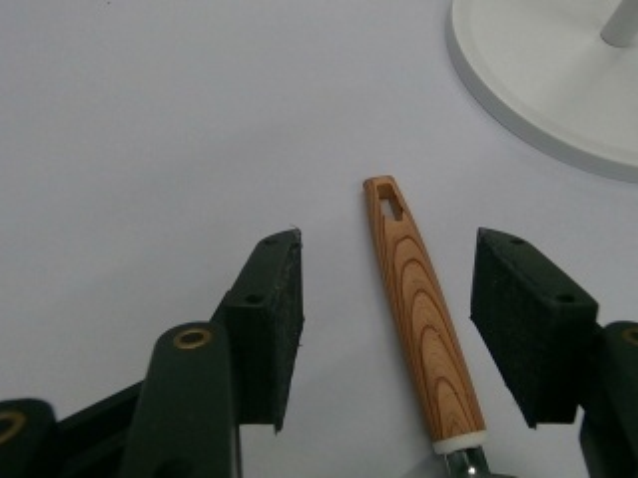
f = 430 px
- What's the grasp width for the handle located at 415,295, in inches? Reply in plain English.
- The handle located at 415,295 is approximately 0.8 inches in width.
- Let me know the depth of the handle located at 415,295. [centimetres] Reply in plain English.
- The handle located at 415,295 appears at a camera distance of 16.9 centimetres.
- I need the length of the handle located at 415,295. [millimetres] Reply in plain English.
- Judging from the image, the handle located at 415,295 is about 115 millimetres long.
